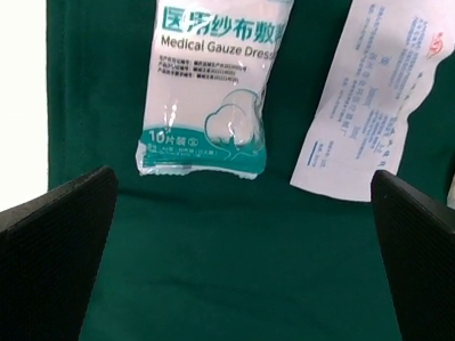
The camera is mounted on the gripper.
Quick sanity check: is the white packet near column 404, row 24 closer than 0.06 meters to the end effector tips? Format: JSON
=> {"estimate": false}
